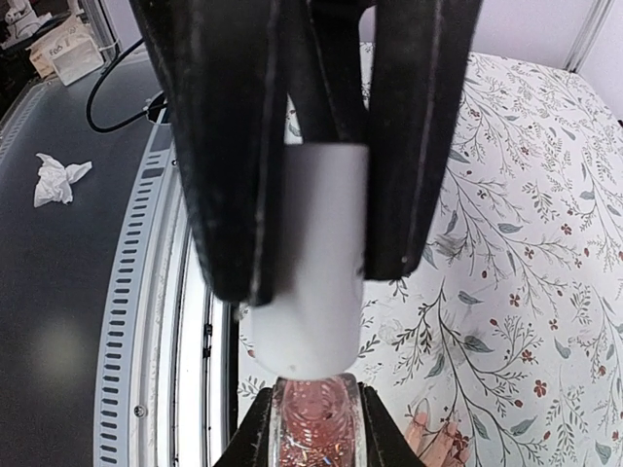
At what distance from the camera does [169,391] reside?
24.5 centimetres

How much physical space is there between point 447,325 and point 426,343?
0.03 metres

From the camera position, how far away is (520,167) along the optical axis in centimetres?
37.1

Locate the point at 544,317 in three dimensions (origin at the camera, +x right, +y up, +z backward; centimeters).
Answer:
(23.6, -8.8, -27.3)

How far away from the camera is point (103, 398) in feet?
0.78

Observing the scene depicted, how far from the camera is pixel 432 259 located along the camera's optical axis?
1.013 feet

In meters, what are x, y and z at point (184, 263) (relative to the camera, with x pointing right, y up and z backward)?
(-0.125, -0.031, -0.307)

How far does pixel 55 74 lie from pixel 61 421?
2.314 feet

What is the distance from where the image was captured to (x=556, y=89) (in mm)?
479

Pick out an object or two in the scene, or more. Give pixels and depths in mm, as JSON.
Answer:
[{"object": "floral-print tabletop", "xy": [526, 243], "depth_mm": 315}, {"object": "dark floor", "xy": [58, 341], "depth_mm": 261}, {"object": "crumpled white tissue", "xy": [59, 181], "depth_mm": 334}]

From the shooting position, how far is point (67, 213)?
1.111 ft

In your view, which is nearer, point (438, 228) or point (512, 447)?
point (512, 447)

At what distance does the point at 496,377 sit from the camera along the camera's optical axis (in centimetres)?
24.8

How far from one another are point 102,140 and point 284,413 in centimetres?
47.5

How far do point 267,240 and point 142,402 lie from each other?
0.961ft

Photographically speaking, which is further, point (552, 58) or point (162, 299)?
point (552, 58)

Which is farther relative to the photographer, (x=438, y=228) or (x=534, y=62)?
(x=534, y=62)

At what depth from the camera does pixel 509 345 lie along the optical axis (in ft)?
0.86
